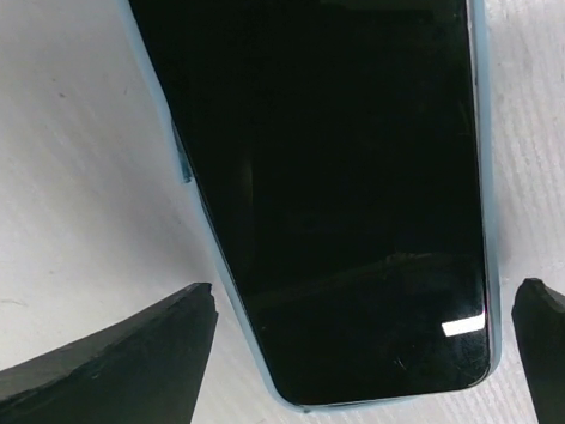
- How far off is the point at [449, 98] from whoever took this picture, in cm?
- Approximately 12.4 centimetres.
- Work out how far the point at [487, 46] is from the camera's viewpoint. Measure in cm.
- Approximately 12.5 centimetres.
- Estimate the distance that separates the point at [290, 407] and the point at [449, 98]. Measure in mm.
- Approximately 117 millimetres.
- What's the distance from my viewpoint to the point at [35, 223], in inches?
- Approximately 6.4 inches.
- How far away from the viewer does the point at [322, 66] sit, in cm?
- Approximately 12.4 centimetres.
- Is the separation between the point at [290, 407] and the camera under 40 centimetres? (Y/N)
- Y.
